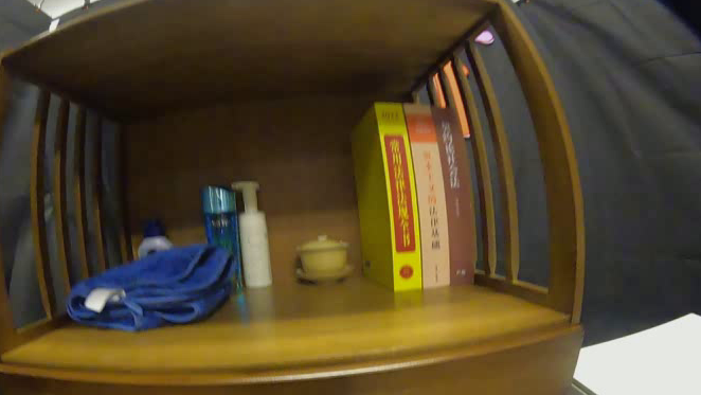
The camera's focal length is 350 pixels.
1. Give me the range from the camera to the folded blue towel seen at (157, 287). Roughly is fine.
31 centimetres.
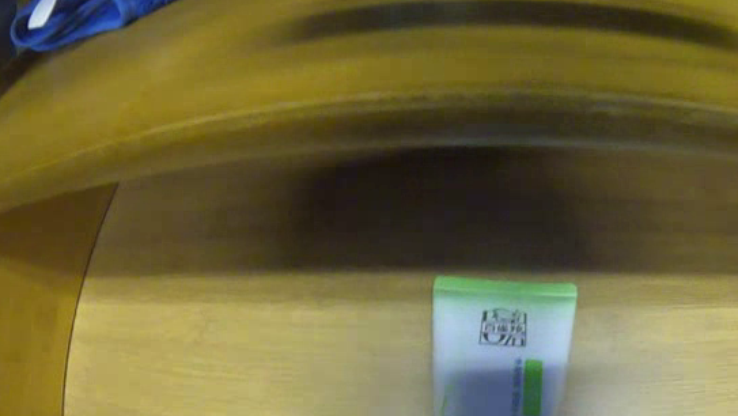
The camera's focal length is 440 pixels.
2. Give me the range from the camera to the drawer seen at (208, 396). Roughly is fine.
16 centimetres.
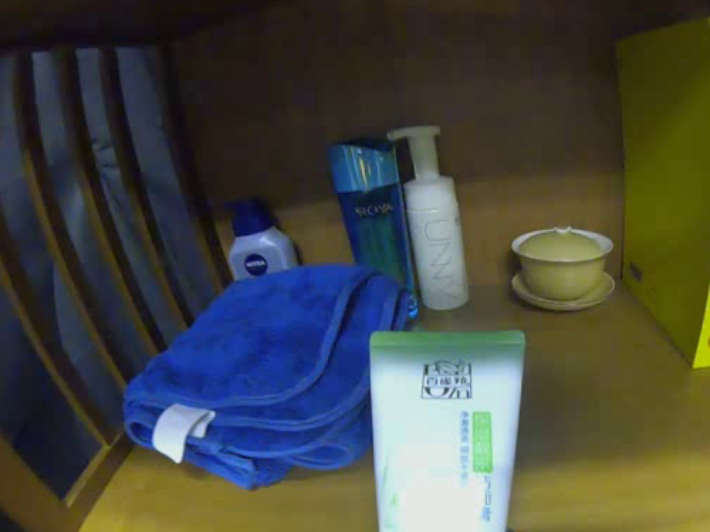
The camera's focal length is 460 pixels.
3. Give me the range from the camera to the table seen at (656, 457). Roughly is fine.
19 centimetres.
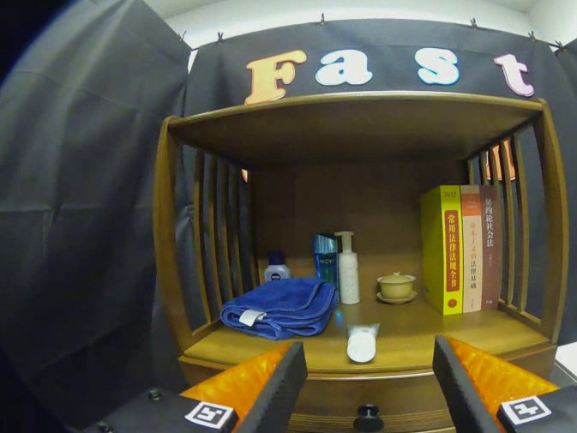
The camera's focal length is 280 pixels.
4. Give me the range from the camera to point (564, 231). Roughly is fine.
23 centimetres.
